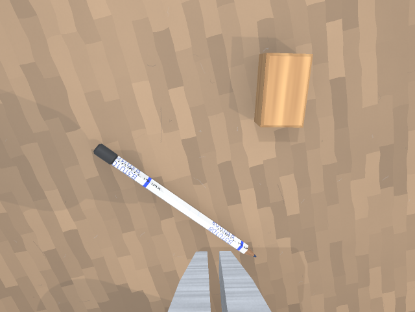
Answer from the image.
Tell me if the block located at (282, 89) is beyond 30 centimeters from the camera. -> No.
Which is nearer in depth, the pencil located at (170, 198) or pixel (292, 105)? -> pixel (292, 105)
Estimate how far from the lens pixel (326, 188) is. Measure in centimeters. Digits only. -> 17.7
